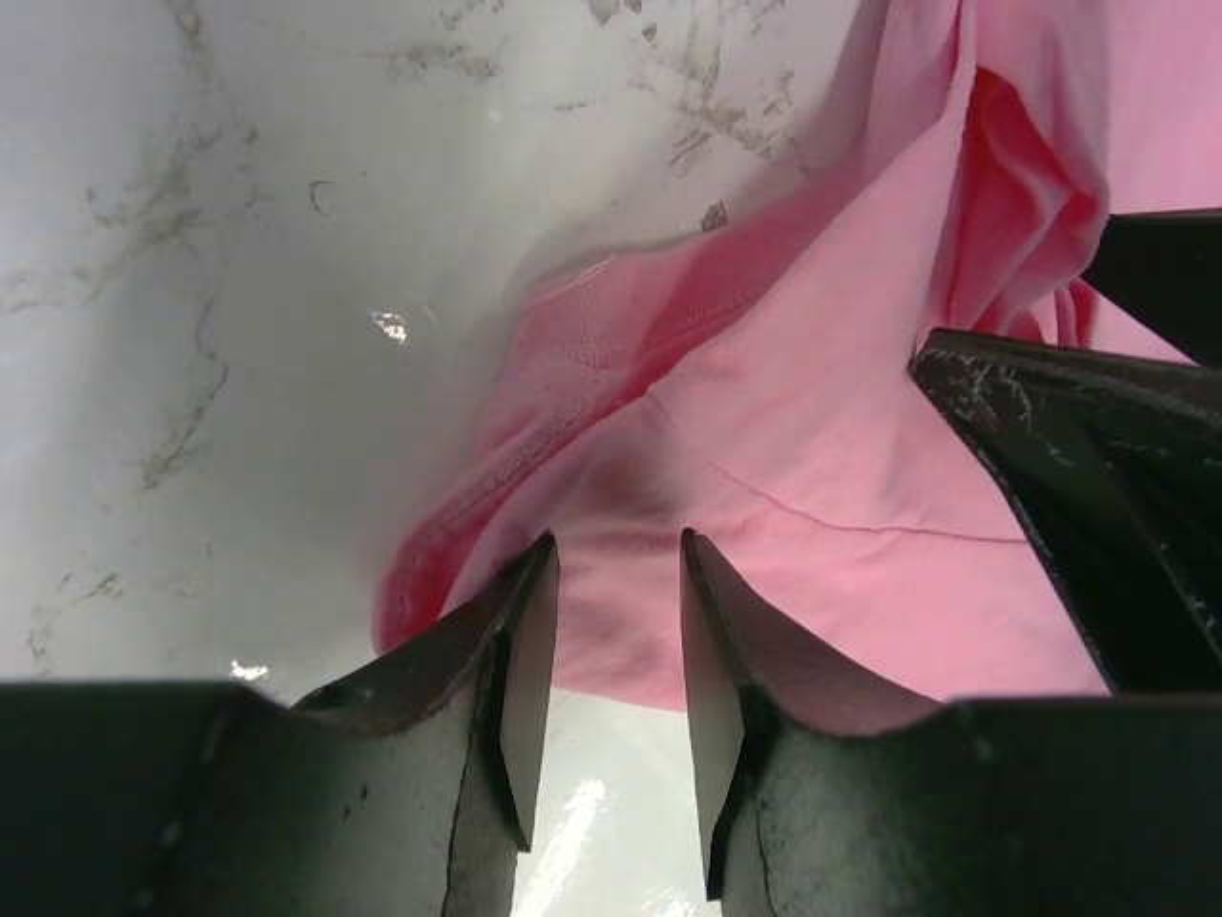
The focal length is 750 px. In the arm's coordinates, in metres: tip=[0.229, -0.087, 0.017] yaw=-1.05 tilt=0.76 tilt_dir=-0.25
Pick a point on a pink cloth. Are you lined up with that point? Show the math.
Pink cloth: at (715, 383)
Going straight down, the gripper lands at: (591, 539)
Gap right in the picture ≈ 0.025 m
Gap up in the picture ≈ 0.032 m
Picture right, in the arm's axes = (cos(yaw), sin(yaw)) = (cos(-1.05), sin(-1.05)) = (0.498, -0.867)
Picture up, in the arm's axes = (-sin(yaw), cos(yaw)) = (0.867, 0.498)
Move = gap right × picture right + gap up × picture up = 0.025 × (0.498, -0.867) + 0.032 × (0.867, 0.498) = (0.040, -0.006) m
Target = tip + move = (0.229, -0.087) + (0.040, -0.006) = (0.269, -0.093) m
Distance to move = √(0.040² + (-0.006)²) = 0.040 m
Lined up (within 0.02 m)? 0.040 ≥ 0.02, so no
